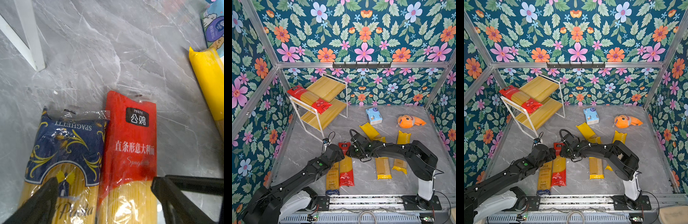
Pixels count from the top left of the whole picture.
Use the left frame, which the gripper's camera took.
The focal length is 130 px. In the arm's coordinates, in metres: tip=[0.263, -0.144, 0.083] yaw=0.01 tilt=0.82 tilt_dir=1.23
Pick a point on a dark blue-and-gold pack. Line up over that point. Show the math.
Dark blue-and-gold pack: at (66, 143)
Where the gripper would land: (93, 175)
Gap right in the picture ≈ -0.032 m
Gap up in the picture ≈ 0.031 m
Picture right, in the arm's axes = (cos(yaw), sin(yaw)) = (cos(0.01), sin(0.01)) = (1.000, 0.010)
Picture up, in the arm's axes = (-sin(yaw), cos(yaw)) = (-0.010, 1.000)
Move = gap right × picture right + gap up × picture up = -0.032 × (1.000, 0.010) + 0.031 × (-0.010, 1.000) = (-0.032, 0.031) m
New position = tip + move = (0.263, -0.144) + (-0.032, 0.031) = (0.231, -0.113) m
Distance to move = √((-0.032)² + 0.031²) = 0.045 m
Lined up before the move (within 0.02 m)? 0.045 ≥ 0.02, so no
